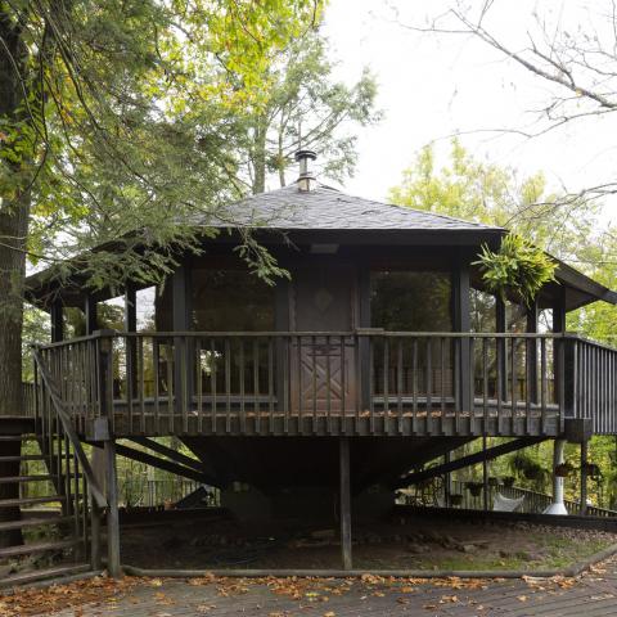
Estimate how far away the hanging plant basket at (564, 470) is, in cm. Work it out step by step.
Edges: (554, 470), (575, 470)
True span ≈ 33.6 cm
Span in pixels = 575 - 554 = 21 px
Focal length ≈ 630 px
Distance = focal length × true span / span in pixels = 630 × 33.6 / 21 = 1008.0 cm
